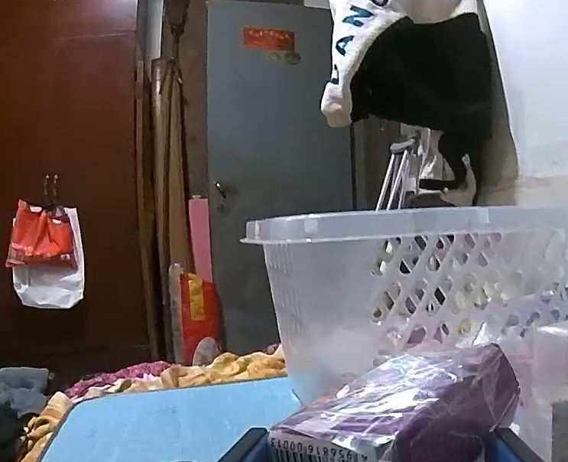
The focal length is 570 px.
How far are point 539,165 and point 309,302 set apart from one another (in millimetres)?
1210

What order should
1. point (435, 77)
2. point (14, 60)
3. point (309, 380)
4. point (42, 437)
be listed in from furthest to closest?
point (14, 60) > point (435, 77) > point (42, 437) > point (309, 380)

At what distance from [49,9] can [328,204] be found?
67.40 inches

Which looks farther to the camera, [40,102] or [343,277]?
[40,102]

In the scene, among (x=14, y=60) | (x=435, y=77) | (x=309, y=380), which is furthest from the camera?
(x=14, y=60)

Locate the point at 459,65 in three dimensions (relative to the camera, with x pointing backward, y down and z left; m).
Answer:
(-1.488, -0.471, -0.469)

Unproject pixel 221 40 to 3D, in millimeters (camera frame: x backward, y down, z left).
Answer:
(-2798, -975, 341)

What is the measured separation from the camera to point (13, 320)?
2347mm

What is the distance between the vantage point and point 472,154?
5.133 ft

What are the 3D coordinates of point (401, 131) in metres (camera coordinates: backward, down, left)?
(-2.267, -0.409, -0.467)

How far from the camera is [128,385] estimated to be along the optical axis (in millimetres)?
1284

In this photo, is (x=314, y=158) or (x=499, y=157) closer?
(x=499, y=157)

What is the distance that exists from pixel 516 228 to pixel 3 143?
2.51m

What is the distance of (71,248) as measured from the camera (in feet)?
7.60

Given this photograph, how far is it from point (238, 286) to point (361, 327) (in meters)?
2.55

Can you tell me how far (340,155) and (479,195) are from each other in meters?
1.37

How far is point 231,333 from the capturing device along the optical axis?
2817 millimetres

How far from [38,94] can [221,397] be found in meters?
2.35

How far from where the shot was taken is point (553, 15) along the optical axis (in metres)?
1.22

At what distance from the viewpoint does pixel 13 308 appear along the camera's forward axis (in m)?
2.35

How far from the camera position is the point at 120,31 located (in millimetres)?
2410

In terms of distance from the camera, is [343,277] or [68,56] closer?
[343,277]

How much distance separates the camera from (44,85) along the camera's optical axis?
2.36 meters
